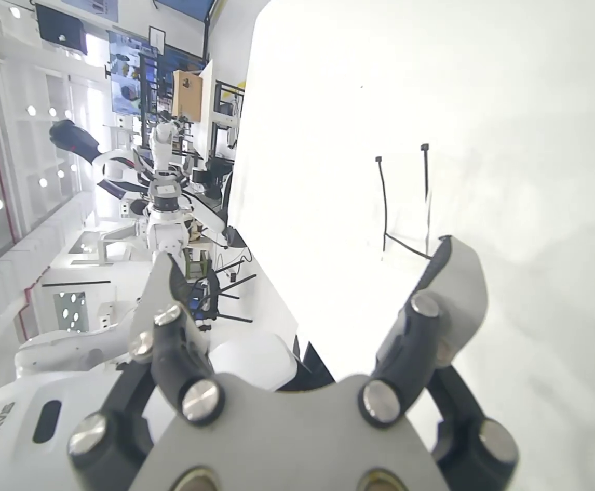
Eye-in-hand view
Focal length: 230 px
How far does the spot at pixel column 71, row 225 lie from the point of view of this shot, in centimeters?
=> It's roughly 468.7 centimeters from the lens.
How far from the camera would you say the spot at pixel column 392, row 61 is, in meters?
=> I'd say 0.231 meters.
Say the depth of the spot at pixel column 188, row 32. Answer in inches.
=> Its depth is about 158.9 inches.
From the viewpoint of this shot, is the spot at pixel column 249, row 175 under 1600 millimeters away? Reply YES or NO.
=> YES
